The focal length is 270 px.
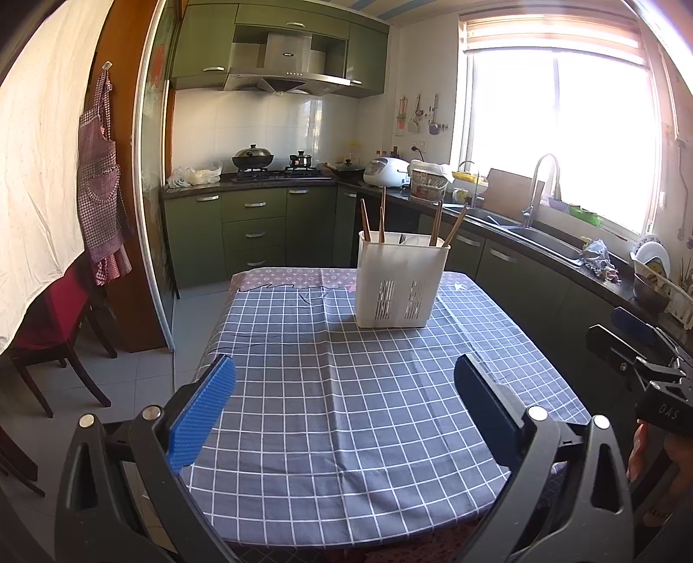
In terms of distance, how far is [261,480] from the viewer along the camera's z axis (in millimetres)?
207

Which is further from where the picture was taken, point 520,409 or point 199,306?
point 199,306

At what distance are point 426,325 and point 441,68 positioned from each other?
2001mm

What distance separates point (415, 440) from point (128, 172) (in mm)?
1321

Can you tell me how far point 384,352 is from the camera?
1.340ft

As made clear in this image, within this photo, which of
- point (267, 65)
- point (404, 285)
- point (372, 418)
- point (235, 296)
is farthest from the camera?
point (267, 65)

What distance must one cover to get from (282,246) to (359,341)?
5.445ft

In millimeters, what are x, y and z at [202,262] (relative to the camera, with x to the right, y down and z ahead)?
(-1005, -150, 1708)

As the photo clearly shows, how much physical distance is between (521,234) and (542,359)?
3.075 feet

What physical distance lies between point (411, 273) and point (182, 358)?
1.35 meters

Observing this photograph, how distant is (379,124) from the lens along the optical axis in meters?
2.06

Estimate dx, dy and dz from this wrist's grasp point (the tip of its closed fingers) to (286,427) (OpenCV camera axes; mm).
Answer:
(-66, 133, 144)

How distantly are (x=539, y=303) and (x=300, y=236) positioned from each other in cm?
166.4

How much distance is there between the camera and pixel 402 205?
136.4 centimetres

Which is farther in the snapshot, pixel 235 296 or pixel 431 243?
pixel 235 296

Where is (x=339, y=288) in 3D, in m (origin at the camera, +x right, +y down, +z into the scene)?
(-0.009, 0.011, 0.581)

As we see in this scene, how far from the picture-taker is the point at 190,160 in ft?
5.69

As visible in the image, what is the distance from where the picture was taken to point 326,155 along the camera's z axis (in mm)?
2306

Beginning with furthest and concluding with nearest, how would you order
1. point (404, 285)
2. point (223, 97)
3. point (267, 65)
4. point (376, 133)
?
point (376, 133) > point (223, 97) > point (267, 65) > point (404, 285)

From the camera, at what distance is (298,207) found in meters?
1.88

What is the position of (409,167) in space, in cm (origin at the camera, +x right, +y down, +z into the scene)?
(37.0, -65.1, 136.7)

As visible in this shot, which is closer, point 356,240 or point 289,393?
point 289,393

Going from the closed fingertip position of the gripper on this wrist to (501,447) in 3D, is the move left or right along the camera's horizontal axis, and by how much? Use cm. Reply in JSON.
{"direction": "right", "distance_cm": 5.1}

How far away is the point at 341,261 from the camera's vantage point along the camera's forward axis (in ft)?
6.97

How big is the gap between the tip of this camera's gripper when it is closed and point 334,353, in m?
0.28

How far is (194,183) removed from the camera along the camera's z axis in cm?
159.4

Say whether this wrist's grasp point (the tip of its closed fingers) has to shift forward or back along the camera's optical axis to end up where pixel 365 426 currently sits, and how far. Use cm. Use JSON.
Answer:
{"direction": "forward", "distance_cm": 15.4}
